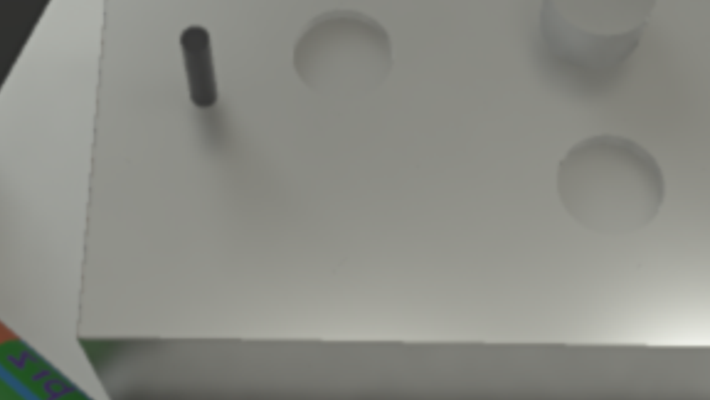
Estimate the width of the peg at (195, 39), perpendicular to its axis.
0.8 cm

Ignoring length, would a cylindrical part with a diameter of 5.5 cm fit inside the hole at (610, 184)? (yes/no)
no

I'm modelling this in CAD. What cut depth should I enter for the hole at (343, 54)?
0.5 cm

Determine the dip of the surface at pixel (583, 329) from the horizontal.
0°

